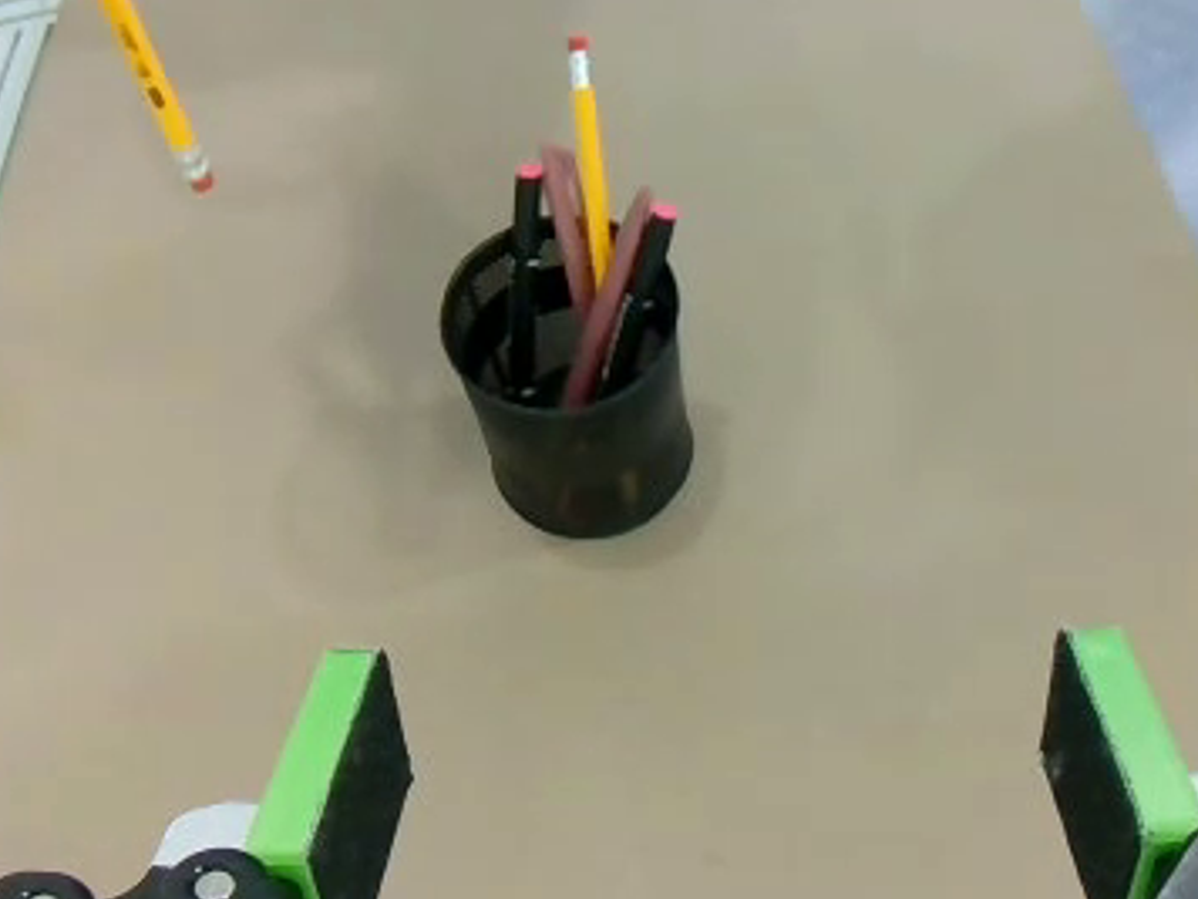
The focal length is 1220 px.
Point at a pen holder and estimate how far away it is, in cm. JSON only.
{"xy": [593, 469], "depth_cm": 43.0}
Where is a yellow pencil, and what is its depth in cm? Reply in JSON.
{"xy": [593, 193], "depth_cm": 41.4}
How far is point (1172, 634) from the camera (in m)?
0.44
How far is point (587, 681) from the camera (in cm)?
43.8
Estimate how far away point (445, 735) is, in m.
0.43
